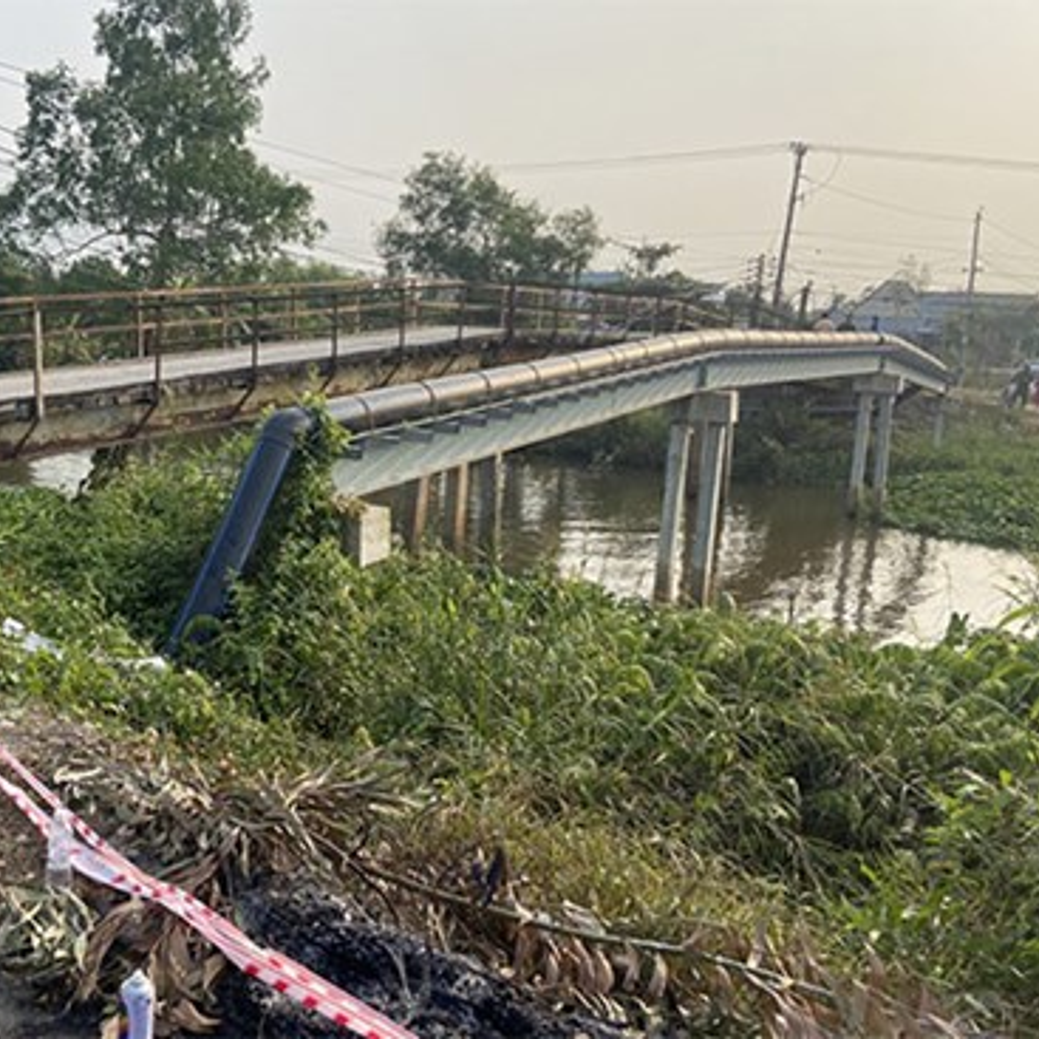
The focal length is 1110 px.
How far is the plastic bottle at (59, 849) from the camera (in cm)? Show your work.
Edges: (62, 809), (58, 890)
Real span ≈ 21.2 cm
Span in the image = √((62 − 58)² + (890 − 809)²) = 81 px
Distance from the camera = focal length × real span / span in the image = 1110 × 21.2 / 81 = 290.5 cm
